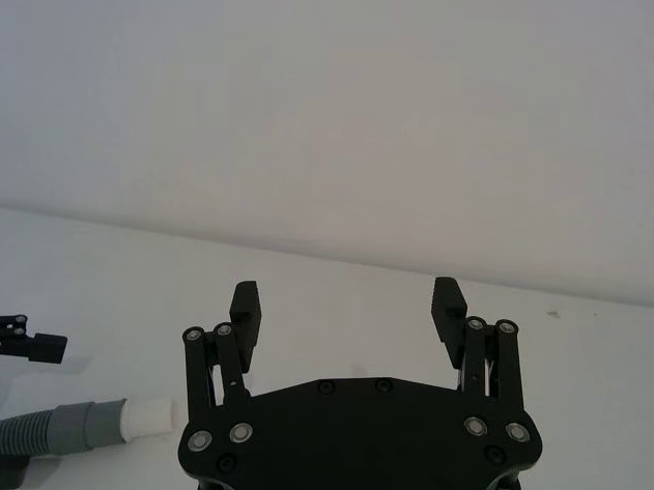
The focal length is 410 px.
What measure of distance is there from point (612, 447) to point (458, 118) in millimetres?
256

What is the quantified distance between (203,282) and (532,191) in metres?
0.306

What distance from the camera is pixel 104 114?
37.2 cm

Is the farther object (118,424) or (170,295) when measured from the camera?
(170,295)

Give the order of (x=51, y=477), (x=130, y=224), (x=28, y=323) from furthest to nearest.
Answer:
(x=130, y=224)
(x=28, y=323)
(x=51, y=477)

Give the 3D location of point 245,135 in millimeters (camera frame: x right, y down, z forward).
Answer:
(-73, -99, 366)

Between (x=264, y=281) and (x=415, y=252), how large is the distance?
0.155 metres

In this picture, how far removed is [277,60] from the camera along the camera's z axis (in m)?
0.323

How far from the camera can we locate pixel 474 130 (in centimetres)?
33.5

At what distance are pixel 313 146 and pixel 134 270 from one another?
0.200 meters

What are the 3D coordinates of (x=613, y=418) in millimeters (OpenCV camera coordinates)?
(197, 119, 275)

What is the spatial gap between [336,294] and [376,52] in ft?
0.678

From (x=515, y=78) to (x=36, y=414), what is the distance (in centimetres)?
38.6

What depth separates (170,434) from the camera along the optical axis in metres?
0.247

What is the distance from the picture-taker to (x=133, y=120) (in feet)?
1.219

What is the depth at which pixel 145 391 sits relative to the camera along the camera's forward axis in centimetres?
27.2

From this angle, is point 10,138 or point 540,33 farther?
point 10,138

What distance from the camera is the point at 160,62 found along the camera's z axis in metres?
0.336

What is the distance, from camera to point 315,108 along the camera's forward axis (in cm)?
34.2

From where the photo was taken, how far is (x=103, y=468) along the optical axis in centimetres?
22.7

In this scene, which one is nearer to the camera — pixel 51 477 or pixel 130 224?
pixel 51 477

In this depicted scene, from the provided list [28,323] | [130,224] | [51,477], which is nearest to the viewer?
[51,477]

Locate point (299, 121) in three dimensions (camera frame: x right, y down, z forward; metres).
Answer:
(-0.024, -0.106, 0.351)
